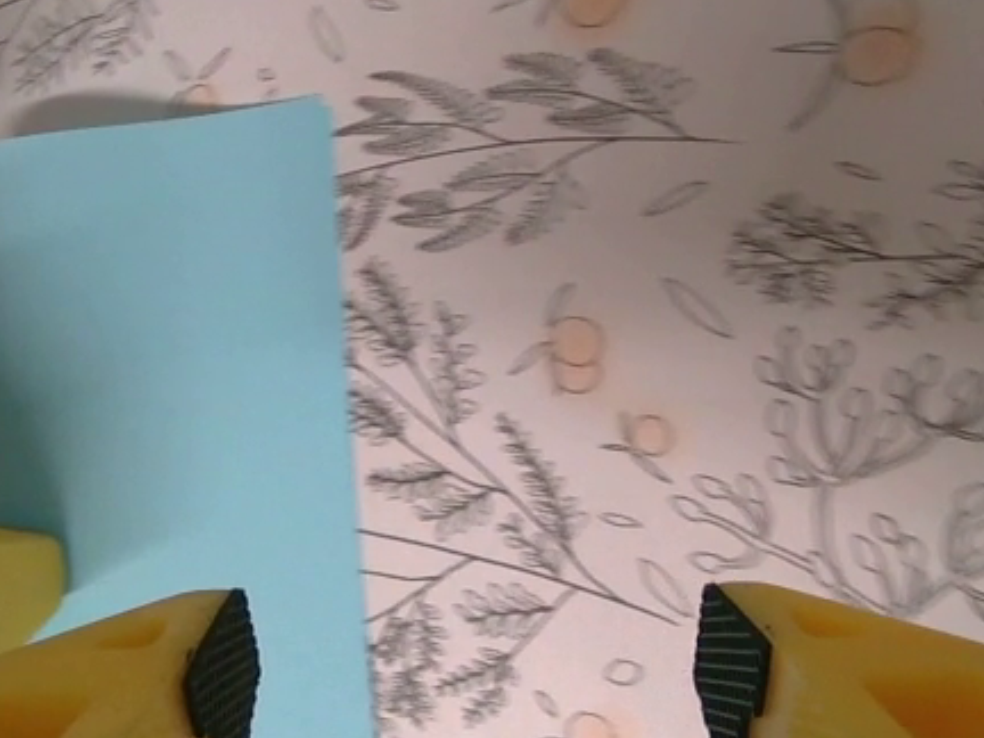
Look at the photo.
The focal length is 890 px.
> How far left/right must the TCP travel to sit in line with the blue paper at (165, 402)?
Estimate: 0.07 m left.
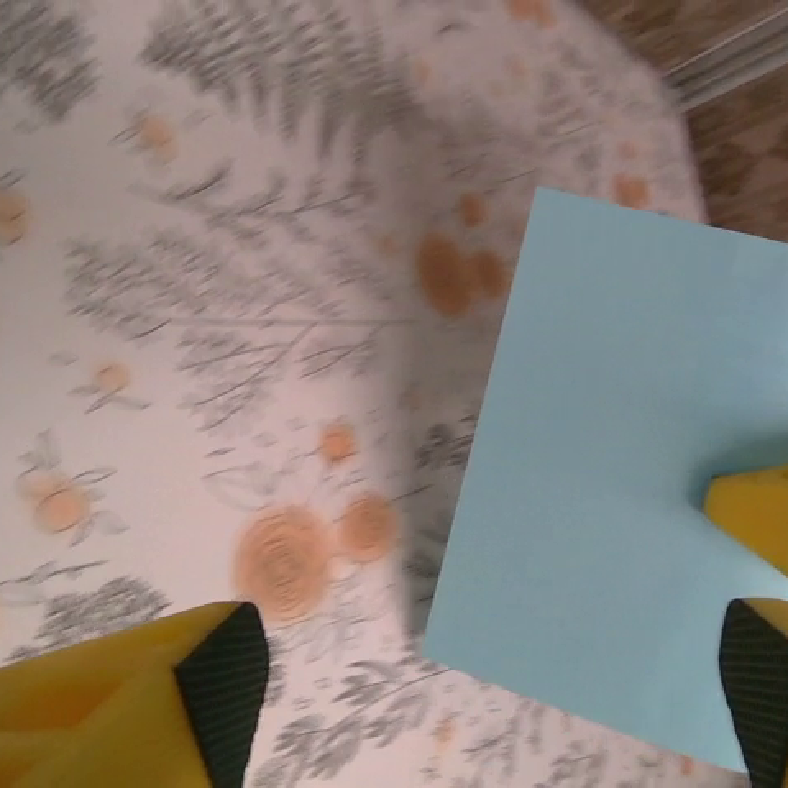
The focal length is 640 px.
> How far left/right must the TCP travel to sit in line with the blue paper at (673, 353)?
Estimate: 0.07 m right.
